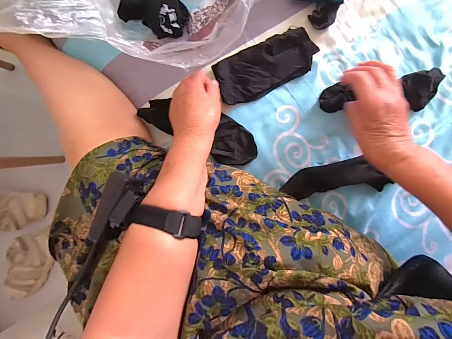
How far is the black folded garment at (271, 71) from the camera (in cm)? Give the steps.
Opposite edges: (220, 94), (318, 47)
Real size ≈ 17.0 cm
Size in pixels = √((318 − 220)² + (94 − 47)²) = 109 px
Focal length ≈ 260 px
Depth = focal length × real size ÷ size in pixels = 260 × 17.0 ÷ 109 = 40.6 cm
